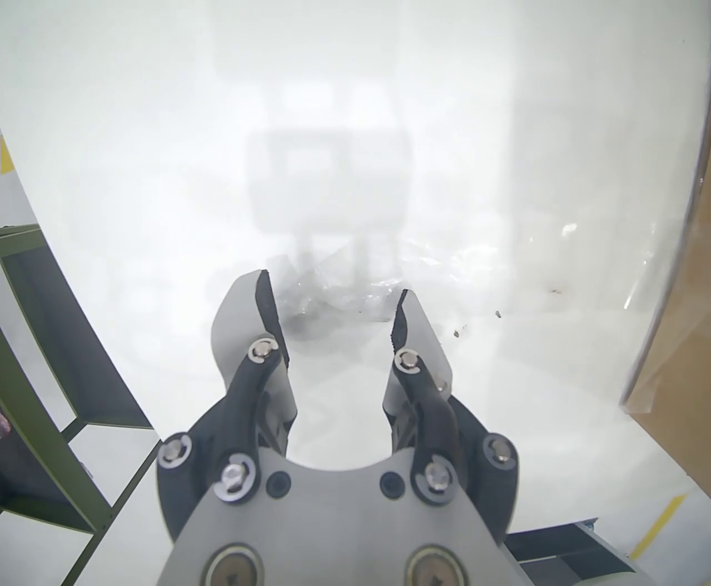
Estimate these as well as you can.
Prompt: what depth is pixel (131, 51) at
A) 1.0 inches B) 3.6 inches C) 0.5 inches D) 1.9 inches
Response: B

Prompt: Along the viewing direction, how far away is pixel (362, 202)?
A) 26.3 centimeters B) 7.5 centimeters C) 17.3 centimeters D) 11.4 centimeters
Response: D

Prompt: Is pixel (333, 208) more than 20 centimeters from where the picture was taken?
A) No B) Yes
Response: A

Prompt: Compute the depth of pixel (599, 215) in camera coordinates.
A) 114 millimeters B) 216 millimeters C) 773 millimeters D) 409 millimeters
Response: A

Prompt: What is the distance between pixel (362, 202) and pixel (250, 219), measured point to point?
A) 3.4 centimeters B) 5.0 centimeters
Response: B

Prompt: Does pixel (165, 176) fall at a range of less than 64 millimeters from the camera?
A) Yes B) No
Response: B

